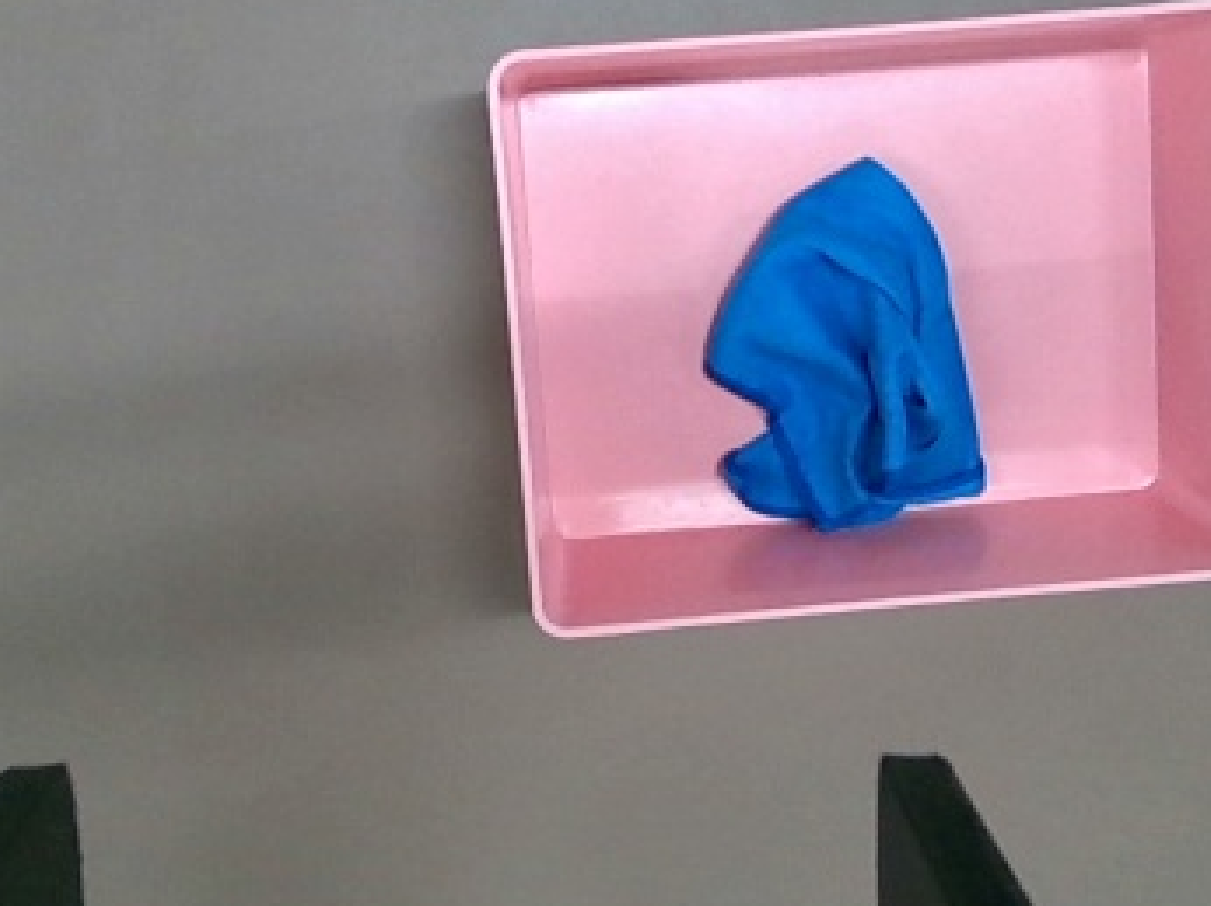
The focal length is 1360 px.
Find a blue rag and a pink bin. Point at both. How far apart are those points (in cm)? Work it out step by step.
Blue rag: at (834, 323), depth ~ 61.9 cm
Pink bin: at (1093, 155), depth ~ 64.3 cm
Offset in the image plane ~ 15.1 cm
Depth offset = 64.3 - 61.9 = 2.4 cm
Distance = sqrt(offset in the image plane**2 + depth offset**2) = sqrt(15.1**2 + 2.4**2) = 15.3 cm
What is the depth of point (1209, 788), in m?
0.688
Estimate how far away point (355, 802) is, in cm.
67.6
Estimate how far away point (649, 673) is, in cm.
67.1
